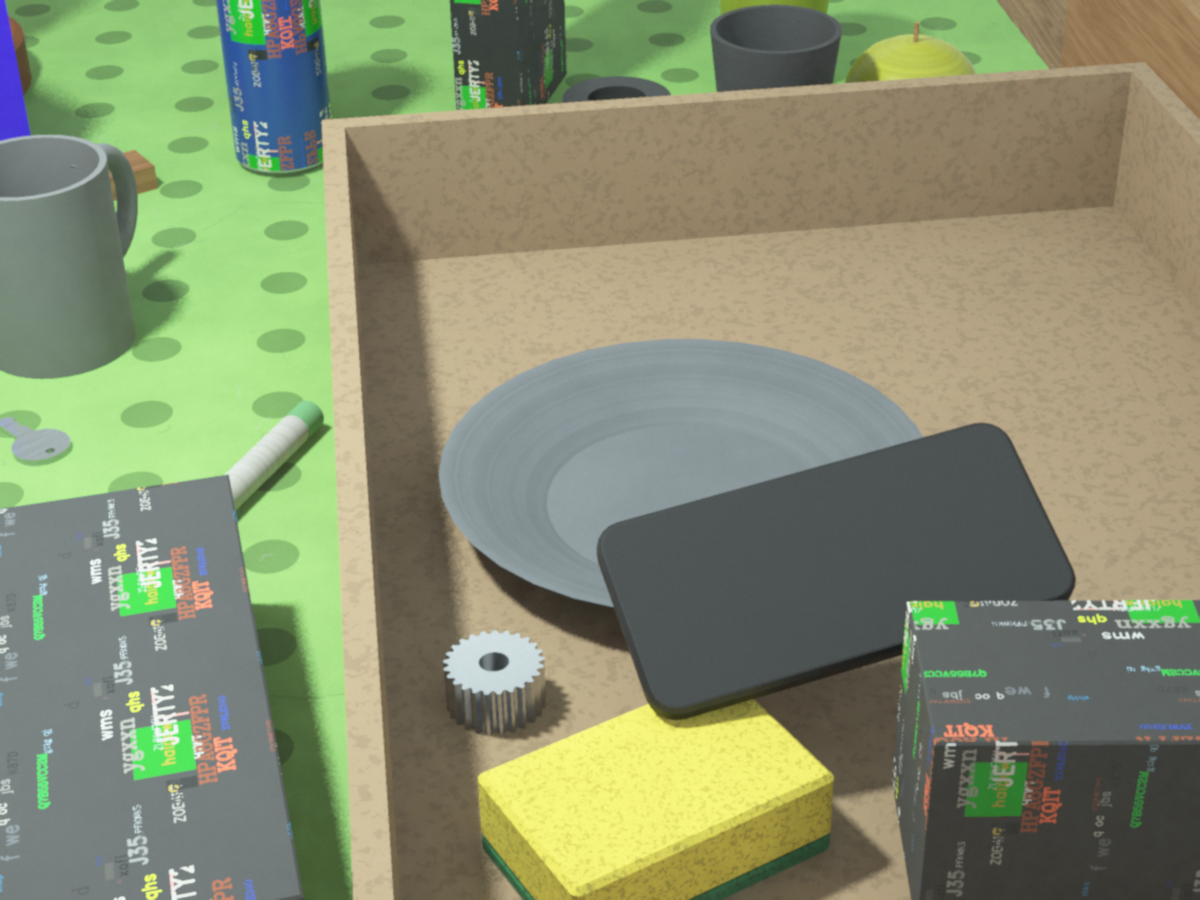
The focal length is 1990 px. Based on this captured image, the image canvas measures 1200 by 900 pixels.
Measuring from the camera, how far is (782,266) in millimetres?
956

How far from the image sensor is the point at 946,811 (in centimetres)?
57.1

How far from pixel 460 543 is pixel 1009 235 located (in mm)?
358

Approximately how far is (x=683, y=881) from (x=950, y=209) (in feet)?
1.611

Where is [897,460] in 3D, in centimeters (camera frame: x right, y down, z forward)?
(10.0, 0.4, 67.3)

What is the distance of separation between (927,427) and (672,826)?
29.3cm

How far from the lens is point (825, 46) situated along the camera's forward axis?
3.188 ft

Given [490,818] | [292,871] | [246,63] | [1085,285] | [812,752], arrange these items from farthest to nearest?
[246,63], [1085,285], [812,752], [490,818], [292,871]

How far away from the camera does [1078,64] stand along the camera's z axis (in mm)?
2782

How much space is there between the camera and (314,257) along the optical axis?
3.213ft

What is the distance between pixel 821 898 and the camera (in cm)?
61.2

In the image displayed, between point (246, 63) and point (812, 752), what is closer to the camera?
point (812, 752)

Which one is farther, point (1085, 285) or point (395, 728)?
point (1085, 285)

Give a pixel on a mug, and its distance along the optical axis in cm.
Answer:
(64, 255), 85.8 cm

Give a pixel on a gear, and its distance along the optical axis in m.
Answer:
(495,682), 0.672 m

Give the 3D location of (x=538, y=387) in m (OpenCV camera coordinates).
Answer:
(-0.026, -0.026, 0.832)

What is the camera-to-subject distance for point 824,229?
98.8 centimetres

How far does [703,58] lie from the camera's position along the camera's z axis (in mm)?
1184

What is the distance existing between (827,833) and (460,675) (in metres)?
0.137
